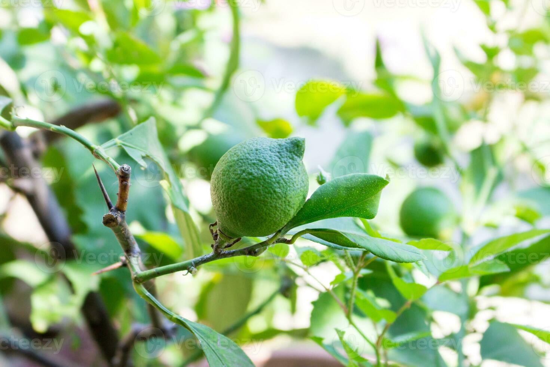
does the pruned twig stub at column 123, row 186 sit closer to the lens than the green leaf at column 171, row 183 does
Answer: yes
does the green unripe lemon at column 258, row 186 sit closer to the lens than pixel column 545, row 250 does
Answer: yes
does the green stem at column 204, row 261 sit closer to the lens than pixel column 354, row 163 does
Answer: yes
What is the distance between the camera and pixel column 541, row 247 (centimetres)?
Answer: It's about 47.4 cm away.
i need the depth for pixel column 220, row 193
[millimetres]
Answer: About 297 mm.
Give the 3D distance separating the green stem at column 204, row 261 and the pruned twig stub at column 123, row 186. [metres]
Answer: Somewhere around 0.054 m.
